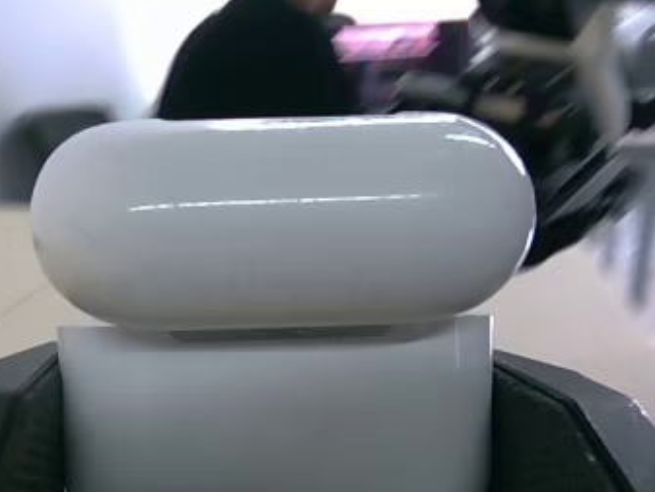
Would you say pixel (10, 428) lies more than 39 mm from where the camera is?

yes

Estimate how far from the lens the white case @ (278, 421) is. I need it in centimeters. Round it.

approximately 8 cm

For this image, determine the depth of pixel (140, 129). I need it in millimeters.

approximately 86 mm

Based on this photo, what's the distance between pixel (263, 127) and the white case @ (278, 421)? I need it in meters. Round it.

approximately 0.03 m

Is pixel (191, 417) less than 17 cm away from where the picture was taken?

yes

